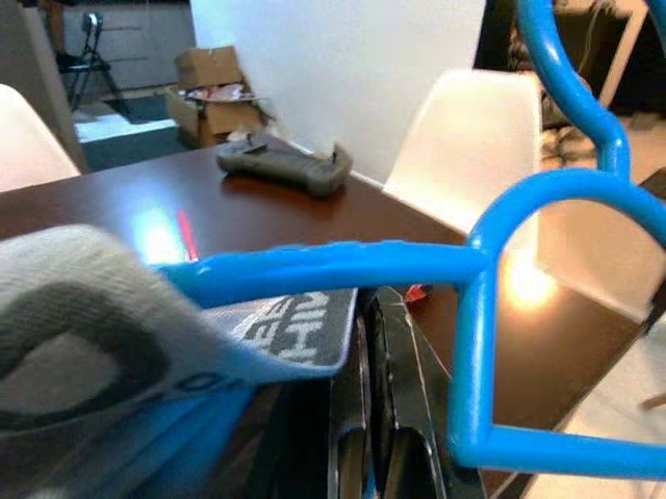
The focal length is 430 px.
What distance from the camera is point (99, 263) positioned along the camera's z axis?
2.37 inches

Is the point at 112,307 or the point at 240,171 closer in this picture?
the point at 112,307

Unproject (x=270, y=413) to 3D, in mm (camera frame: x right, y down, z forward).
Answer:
(-11, 28, 69)

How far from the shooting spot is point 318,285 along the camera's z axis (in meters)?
0.06

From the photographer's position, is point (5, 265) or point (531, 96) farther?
point (531, 96)

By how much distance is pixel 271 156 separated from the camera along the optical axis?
707mm

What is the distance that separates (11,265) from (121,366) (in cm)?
2.1

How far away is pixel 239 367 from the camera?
71mm

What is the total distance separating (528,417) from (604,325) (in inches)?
6.47

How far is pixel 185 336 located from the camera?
6.6cm

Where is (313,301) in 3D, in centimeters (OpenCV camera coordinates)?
(-0.5, 1.3, 9.8)

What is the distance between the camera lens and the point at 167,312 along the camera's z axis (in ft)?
0.20

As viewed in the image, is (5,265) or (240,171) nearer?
(5,265)

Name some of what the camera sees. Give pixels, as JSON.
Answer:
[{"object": "grey fabric band", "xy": [113, 301]}]

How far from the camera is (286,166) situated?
674 mm

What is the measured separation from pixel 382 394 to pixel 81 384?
4.7cm

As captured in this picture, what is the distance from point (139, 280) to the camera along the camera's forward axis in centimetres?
6.1

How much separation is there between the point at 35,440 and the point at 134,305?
0.03 metres
